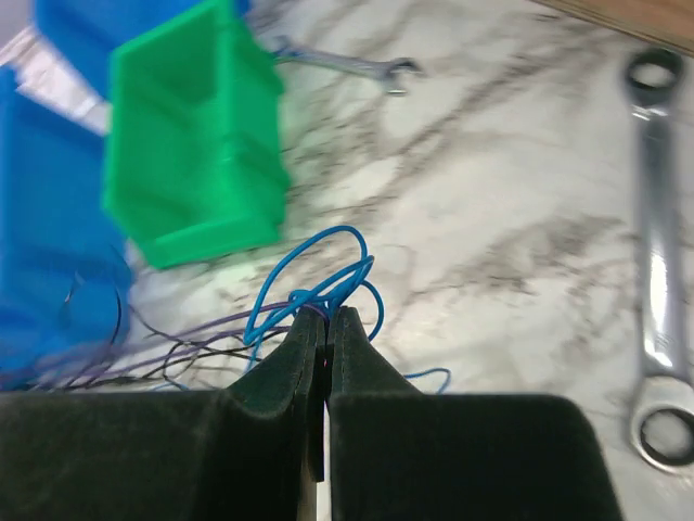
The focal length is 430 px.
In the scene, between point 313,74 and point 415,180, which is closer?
point 415,180

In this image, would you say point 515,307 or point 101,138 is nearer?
point 515,307

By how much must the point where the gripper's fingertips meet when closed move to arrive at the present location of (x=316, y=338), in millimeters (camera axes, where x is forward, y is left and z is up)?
(-39, 3, 0)

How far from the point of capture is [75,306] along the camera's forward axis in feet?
1.10

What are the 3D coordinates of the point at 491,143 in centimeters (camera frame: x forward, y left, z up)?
(28.3, -9.4, 7.9)

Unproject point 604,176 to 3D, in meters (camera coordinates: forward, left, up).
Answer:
(0.250, -0.151, 0.051)

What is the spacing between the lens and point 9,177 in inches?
12.66

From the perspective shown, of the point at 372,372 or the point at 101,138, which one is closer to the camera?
the point at 372,372

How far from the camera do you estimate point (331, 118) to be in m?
0.34

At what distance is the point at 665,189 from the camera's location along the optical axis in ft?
0.76

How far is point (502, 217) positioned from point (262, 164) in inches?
6.55

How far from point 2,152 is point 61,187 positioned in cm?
4.8

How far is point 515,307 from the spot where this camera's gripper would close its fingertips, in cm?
15.0

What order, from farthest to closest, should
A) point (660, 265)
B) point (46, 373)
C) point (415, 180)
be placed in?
1. point (46, 373)
2. point (415, 180)
3. point (660, 265)

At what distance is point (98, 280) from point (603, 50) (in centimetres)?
41.8

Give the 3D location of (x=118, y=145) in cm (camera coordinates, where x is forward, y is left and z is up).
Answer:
(32.5, 17.8, 9.0)

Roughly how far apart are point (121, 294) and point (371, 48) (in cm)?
30.5

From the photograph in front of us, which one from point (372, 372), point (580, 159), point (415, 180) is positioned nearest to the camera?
point (372, 372)

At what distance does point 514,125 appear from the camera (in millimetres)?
279

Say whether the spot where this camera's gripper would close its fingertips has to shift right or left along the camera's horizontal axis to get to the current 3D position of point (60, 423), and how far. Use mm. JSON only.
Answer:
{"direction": "left", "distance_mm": 16}

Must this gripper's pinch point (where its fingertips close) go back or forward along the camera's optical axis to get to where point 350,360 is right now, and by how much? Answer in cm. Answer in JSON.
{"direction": "back", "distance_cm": 5.5}

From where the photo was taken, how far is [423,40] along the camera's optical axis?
0.32 meters

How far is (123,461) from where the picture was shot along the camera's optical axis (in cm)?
3.1

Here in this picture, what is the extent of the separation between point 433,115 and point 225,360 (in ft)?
0.80

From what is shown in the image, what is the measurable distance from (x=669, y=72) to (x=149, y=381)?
432 millimetres

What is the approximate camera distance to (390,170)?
0.31 metres

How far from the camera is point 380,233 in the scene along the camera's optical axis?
11.92 inches
